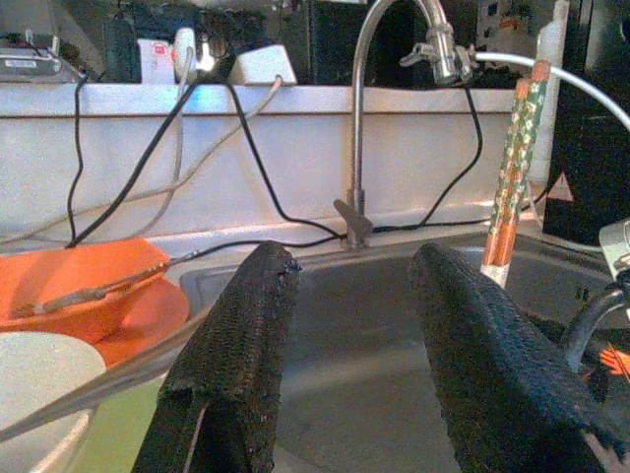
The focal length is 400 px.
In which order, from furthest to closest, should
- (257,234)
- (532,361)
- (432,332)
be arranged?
(257,234) > (432,332) > (532,361)

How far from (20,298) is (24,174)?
0.182 meters

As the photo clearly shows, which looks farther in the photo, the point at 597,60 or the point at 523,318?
the point at 597,60

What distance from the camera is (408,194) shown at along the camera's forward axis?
2.257 feet

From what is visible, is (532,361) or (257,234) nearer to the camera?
(532,361)

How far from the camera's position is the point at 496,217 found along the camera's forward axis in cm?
20.4

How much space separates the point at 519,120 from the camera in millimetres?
187

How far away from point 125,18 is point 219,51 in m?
0.126

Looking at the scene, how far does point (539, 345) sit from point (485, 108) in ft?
2.295

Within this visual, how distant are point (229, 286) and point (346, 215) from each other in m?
0.474

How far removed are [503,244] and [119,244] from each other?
38.3 cm

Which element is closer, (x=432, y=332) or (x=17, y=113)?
(x=432, y=332)

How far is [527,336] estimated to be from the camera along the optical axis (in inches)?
2.53

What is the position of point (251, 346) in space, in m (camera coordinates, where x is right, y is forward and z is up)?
(-0.011, 0.066, -0.018)

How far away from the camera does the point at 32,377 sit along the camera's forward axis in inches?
7.67

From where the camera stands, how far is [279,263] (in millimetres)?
92

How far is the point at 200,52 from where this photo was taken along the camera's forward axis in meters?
0.516

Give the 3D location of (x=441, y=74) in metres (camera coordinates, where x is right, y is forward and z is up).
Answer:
(0.121, 0.390, 0.160)

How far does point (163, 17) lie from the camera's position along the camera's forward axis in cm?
52.6

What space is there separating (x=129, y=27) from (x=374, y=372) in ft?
1.912

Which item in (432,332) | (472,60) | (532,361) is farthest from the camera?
(472,60)

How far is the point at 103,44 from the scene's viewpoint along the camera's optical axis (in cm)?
52.4

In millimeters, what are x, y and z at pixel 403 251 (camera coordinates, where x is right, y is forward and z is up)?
(126, 597, -22)
